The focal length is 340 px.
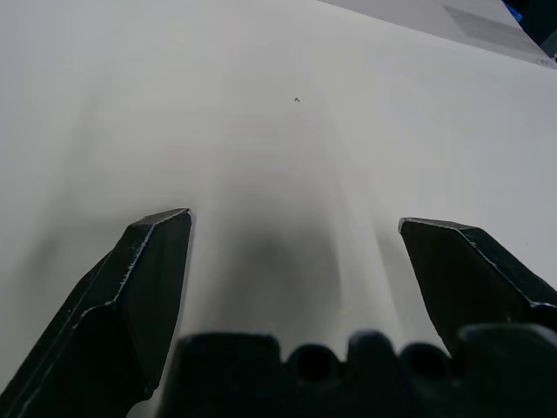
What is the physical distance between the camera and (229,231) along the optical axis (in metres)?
0.112

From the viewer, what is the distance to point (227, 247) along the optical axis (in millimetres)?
108

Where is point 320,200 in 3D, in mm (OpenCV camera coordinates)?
(18, -3, 132)

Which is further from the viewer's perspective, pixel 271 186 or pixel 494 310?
pixel 271 186

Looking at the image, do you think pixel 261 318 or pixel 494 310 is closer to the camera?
pixel 494 310

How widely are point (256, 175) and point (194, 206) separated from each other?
0.028m

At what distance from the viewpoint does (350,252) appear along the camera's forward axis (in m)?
0.122

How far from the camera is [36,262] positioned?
92mm

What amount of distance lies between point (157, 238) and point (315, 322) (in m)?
0.054

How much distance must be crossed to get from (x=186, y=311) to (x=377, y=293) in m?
0.062

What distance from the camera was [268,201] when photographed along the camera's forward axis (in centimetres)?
12.4

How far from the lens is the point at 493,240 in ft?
0.235

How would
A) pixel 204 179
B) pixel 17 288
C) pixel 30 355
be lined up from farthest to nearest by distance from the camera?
pixel 204 179 → pixel 17 288 → pixel 30 355

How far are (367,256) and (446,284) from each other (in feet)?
0.148

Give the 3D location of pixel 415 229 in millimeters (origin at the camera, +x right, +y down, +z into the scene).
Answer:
(39, 6, 94)

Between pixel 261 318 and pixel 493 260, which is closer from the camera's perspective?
pixel 493 260

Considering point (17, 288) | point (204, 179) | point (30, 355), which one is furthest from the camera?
point (204, 179)

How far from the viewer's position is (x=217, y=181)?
0.404 ft

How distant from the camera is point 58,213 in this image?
10.1 cm

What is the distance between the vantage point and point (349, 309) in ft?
0.353

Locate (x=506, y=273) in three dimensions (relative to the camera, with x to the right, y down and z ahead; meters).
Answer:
(0.043, 0.012, 0.063)

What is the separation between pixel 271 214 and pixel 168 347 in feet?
0.190

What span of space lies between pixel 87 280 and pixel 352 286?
80 mm
